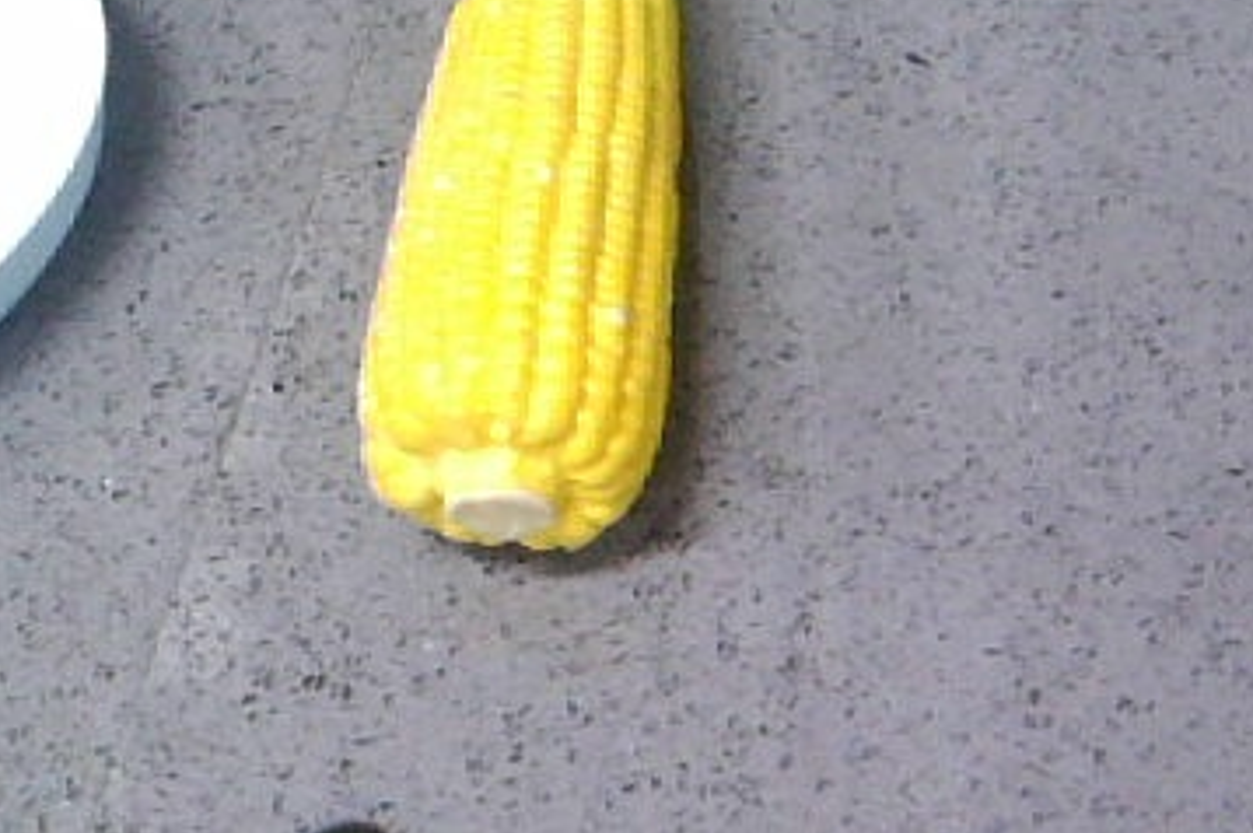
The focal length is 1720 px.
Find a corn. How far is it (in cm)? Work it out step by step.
Location: (519, 320)
Edges: (404, 171), (675, 201)
Apparent span = sqrt((675 - 404)^2 + (201 - 171)^2) = 273 px
Real span: about 4.8 cm
Depth = focal length * real span / apparent span = 1720 * 4.8 / 273 = 30.2 cm
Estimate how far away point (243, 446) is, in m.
0.323
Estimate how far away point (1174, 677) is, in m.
0.292
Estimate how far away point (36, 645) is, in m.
0.298
